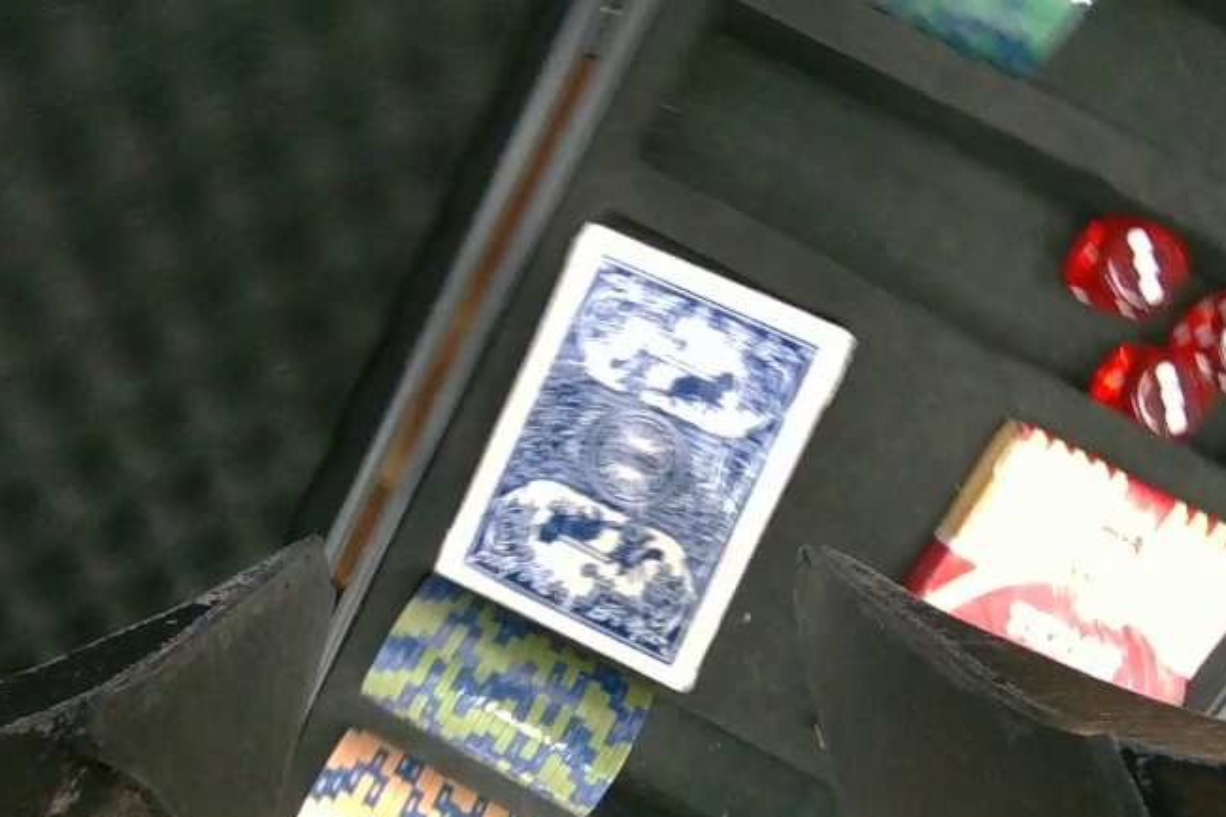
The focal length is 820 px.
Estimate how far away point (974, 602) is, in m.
0.185
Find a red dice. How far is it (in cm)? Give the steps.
Pixel: (1128, 255)
Edges: (1077, 238), (1173, 295)
Size in the image = √((1173 - 1077)² + (295 - 238)²) = 112 px
Physical size ≈ 2.4 cm
Depth = focal length × physical size / size in the image = 820 × 2.4 / 112 = 17.6 cm
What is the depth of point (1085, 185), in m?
0.184
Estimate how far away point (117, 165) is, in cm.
17.0
